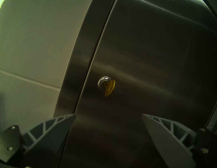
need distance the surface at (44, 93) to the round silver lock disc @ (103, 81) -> approx. 2.8 inches
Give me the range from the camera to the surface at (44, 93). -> approx. 4.3 inches
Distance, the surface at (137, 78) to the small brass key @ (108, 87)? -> approx. 1.6 inches
